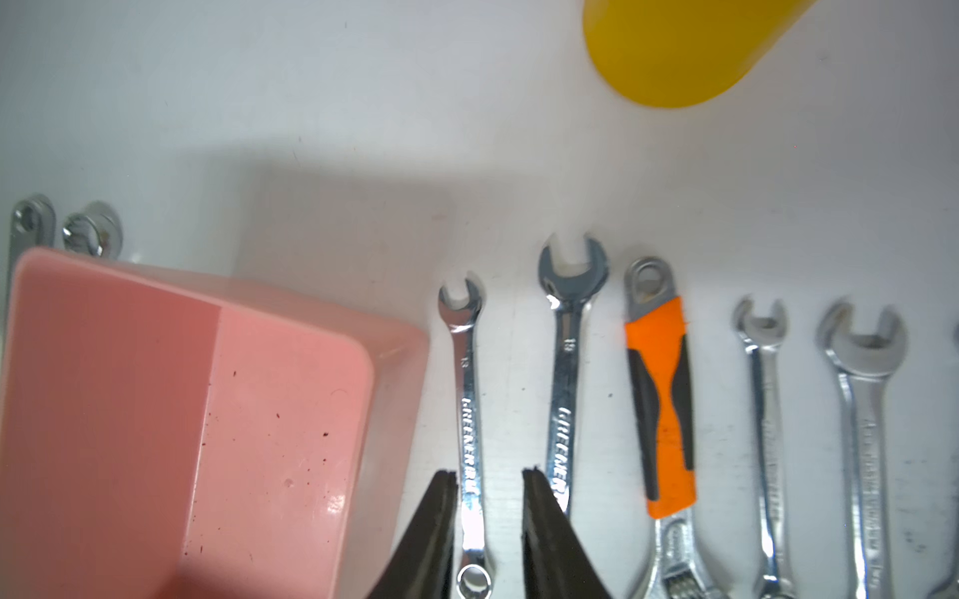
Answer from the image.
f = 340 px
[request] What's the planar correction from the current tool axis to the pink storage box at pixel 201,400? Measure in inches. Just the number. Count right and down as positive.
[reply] (-6.9, 2.3)
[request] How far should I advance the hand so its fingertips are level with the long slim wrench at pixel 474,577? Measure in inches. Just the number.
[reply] 1.7
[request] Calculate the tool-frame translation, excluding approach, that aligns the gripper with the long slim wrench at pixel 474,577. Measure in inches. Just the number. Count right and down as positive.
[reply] (-0.1, 5.2)
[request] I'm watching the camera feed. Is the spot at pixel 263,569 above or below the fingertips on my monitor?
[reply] below
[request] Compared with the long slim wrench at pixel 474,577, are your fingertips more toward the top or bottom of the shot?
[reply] top
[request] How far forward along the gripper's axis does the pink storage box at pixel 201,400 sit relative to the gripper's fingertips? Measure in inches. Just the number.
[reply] 3.8
